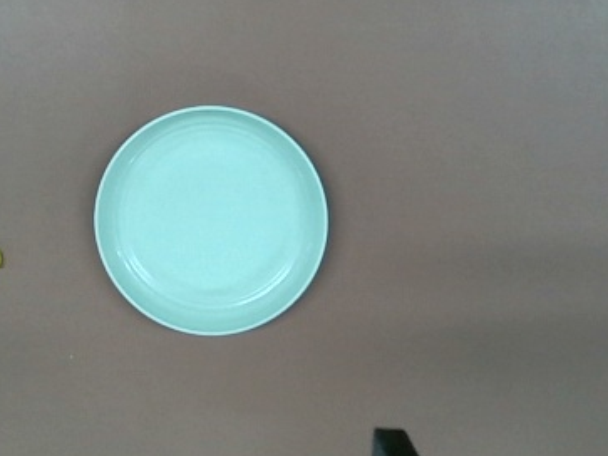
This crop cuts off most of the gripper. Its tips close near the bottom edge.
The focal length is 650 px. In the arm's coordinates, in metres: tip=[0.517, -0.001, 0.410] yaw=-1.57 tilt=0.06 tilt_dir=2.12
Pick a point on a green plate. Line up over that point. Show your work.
Green plate: at (211, 220)
Going straight down, the gripper lands at: (236, 207)
Error right in the image ~ -0.021 m
Error up in the image ~ -0.012 m
Image right, in the arm's axes = (cos(yaw), sin(yaw)) = (cos(-1.57), sin(-1.57)) = (0.001, -1.000)
Image up, in the arm's axes = (-sin(yaw), cos(yaw)) = (1.000, 0.001)
Move = error right * image right + error up * image up = -0.021 * (0.001, -1.000) + (-0.012) * (1.000, 0.001) = (-0.012, 0.021) m
New position = tip + move = (0.517, -0.001) + (-0.012, 0.021) = (0.505, 0.020) m
Length of the move = sqrt((-0.012)**2 + 0.021**2) = 0.024 m
Lined up before moving (within 0.02 m)? 0.024 >= 0.02, so no
